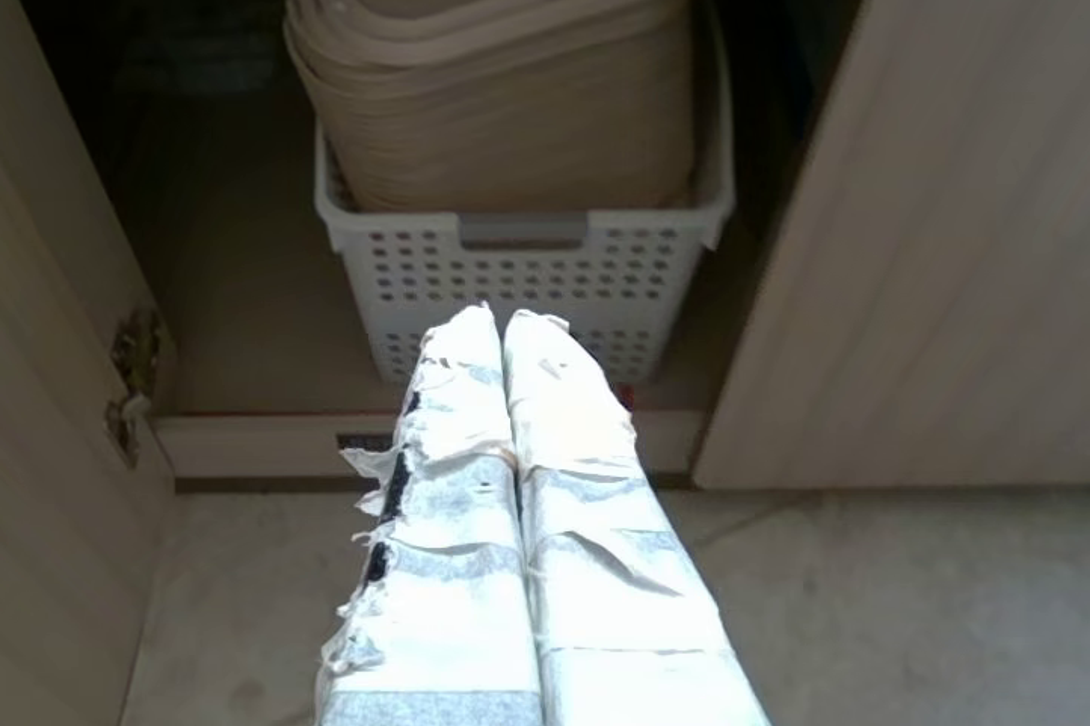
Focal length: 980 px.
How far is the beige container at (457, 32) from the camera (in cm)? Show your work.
Physical span: about 22.9 cm
Edge pixels: (287, 38), (690, 26)
Span in the image = sqrt((690 - 287)^2 + (38 - 26)^2) = 403 px
Distance = focal length * physical span / span in the image = 980 * 22.9 / 403 = 55.7 cm
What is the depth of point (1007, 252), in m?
0.507
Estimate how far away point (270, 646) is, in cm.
73.7
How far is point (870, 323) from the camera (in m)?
0.558
